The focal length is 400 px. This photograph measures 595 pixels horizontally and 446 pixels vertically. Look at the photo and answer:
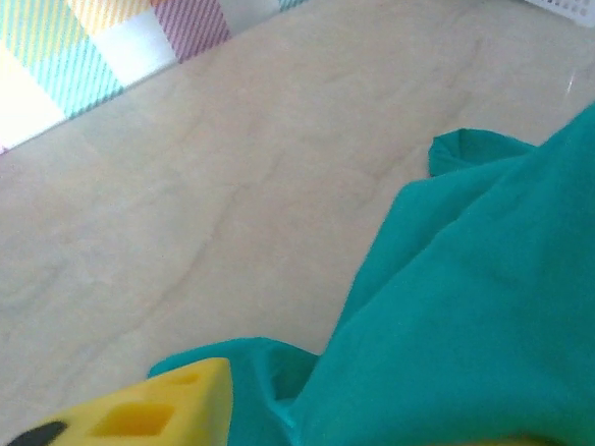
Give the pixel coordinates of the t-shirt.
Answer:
(488,299)

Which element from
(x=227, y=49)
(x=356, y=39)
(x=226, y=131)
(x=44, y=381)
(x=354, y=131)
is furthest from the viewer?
(x=227, y=49)

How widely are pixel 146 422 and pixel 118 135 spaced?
0.51 metres

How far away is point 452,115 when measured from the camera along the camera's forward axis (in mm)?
425

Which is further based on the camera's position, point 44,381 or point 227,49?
point 227,49

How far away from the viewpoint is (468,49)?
0.48m

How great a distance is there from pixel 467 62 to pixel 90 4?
1.496 ft

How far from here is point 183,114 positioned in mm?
511

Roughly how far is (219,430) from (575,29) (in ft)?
1.90

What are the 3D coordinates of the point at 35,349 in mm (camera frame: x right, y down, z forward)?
(-242, 117, 365)

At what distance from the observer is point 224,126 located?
1.584ft

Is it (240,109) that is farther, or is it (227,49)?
(227,49)

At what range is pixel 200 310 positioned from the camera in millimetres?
356

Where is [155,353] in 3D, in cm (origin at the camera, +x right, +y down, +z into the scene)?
(-12.2, 11.3, 34.1)

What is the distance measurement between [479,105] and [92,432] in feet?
1.50

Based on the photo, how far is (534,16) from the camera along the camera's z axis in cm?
48.8

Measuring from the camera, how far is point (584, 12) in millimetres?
445

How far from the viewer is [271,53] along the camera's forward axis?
0.55m
